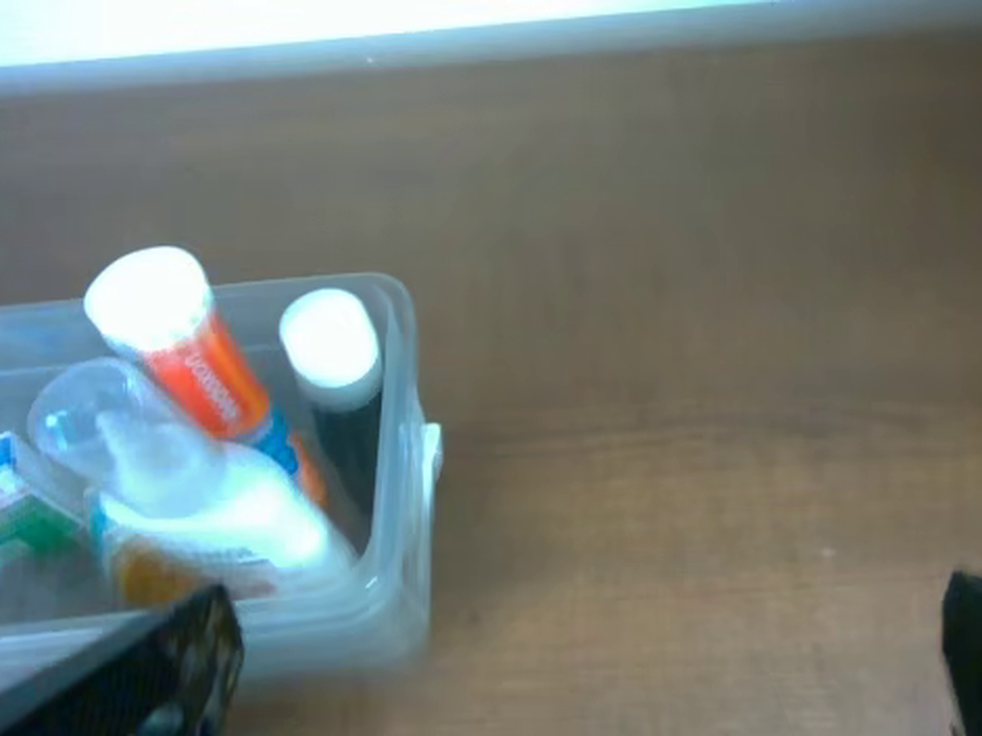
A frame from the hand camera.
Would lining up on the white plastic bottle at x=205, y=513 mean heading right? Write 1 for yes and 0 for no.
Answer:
0
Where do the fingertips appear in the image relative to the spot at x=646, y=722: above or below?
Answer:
above
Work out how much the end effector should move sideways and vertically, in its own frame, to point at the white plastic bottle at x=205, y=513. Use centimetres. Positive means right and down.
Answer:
[-11.0, 5.4]
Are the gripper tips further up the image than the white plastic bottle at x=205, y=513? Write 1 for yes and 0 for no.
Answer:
0
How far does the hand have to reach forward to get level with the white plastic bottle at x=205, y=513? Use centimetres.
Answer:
9.7
